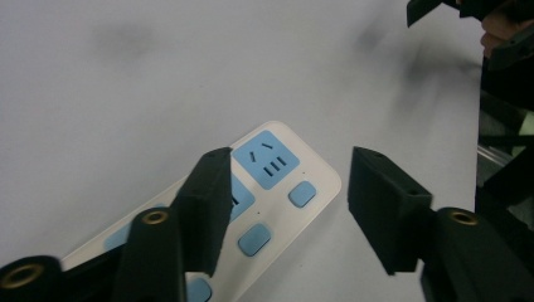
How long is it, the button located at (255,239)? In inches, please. 0.7
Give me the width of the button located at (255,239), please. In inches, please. 0.5
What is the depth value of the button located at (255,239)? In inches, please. 6.0
